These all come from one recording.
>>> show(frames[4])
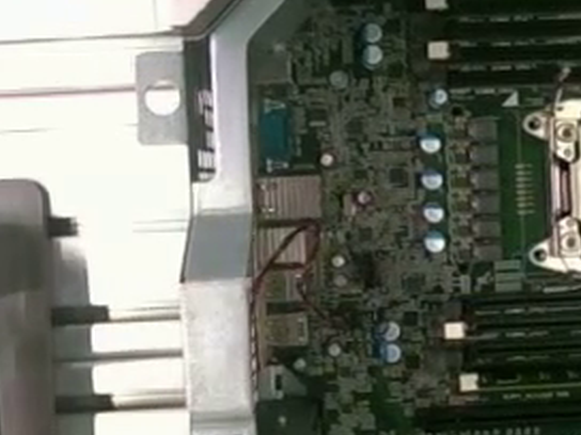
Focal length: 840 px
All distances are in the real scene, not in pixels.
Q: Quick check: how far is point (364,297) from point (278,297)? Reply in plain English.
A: Straight line: 3.8 cm.
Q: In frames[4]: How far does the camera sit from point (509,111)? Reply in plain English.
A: 34.6 cm from the camera.
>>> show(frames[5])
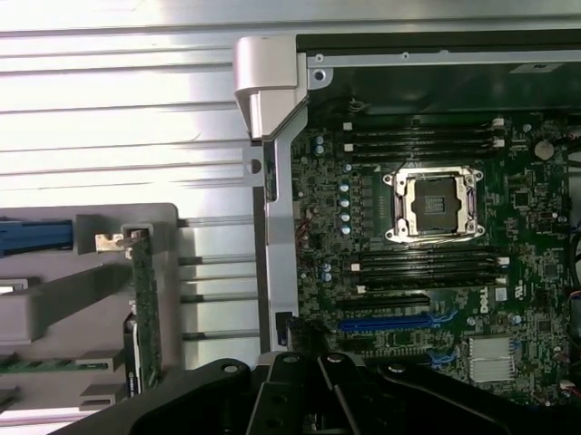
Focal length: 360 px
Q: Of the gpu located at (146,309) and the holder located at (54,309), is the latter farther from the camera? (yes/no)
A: no
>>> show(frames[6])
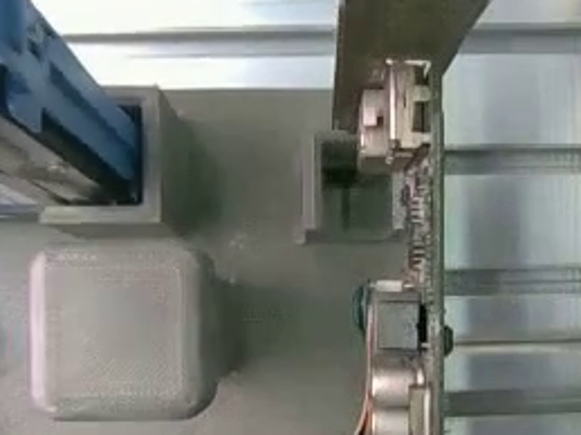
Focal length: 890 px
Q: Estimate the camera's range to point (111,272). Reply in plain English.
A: 14.5 cm.
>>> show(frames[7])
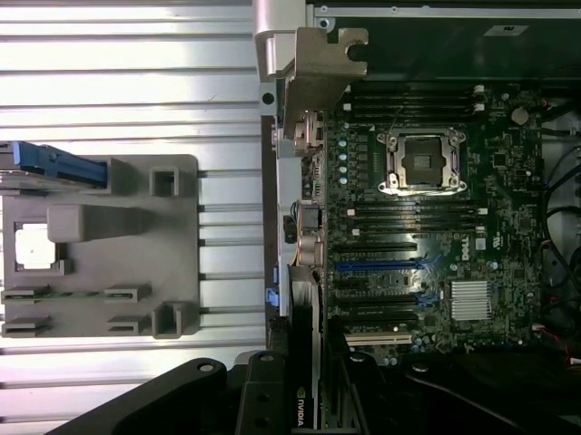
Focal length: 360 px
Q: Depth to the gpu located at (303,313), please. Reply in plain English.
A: The camera is 14.2 cm from the gpu located at (303,313).
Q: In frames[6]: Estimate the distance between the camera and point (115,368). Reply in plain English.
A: Around 14.3 cm.
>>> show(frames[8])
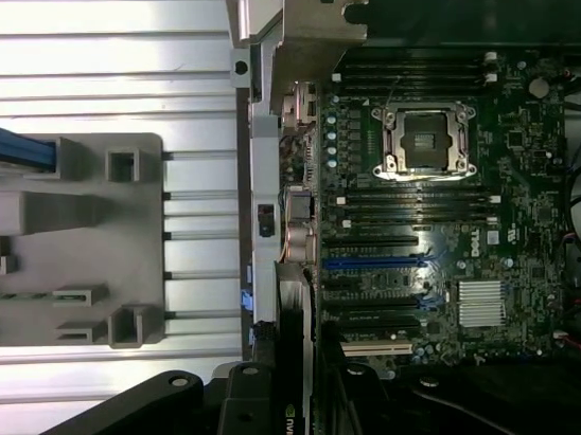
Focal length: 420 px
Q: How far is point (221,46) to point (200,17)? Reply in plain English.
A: approx 3.6 cm
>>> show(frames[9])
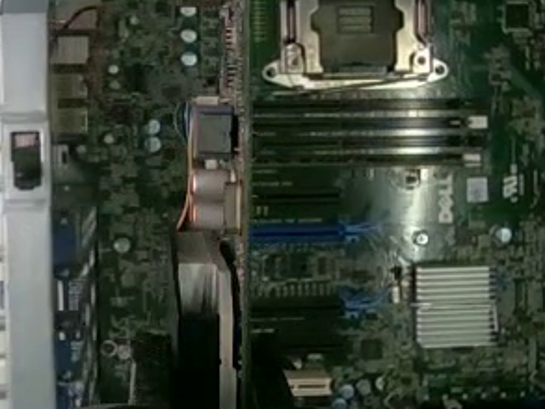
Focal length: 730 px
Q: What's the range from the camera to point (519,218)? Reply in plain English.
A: Estimated at 43.2 cm.
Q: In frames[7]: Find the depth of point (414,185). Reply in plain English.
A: Roughly 40.2 cm from the viewpoint.
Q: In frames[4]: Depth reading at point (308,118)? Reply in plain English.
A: The depth is 35.6 cm.
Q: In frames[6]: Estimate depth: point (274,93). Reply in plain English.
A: Looks like 29.1 cm.
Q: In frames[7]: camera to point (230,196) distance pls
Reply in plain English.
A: Point (230,196) sits about 41.6 cm away.
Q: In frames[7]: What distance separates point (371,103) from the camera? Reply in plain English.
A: Maybe 39.7 cm.
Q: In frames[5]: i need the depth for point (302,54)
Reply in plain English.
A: Depth: 20.2 cm.
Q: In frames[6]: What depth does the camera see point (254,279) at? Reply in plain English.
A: I'd say 28.6 cm.
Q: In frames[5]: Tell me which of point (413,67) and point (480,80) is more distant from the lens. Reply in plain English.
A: Point (480,80) is the farther one.
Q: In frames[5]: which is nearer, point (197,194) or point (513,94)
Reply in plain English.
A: Should be point (513,94).
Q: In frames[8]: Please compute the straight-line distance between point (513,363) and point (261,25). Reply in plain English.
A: approx 37.9 cm
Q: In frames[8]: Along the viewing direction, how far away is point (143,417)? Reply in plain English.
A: About 8.6 cm.
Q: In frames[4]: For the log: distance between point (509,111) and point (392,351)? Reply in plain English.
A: approx 11.2 cm
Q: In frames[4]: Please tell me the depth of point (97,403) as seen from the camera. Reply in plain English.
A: Roughly 38.9 cm.
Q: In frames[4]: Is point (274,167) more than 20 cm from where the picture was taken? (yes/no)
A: yes
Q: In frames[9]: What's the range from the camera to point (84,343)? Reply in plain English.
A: 32.8 cm.
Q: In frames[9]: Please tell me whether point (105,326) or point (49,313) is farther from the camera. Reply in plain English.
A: Farther: point (105,326)
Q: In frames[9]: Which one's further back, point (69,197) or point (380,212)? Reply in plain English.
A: Point (380,212) is deeper.
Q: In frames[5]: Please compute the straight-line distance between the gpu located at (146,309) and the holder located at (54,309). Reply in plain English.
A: About 7.3 cm.
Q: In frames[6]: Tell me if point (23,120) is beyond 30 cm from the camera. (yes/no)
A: no
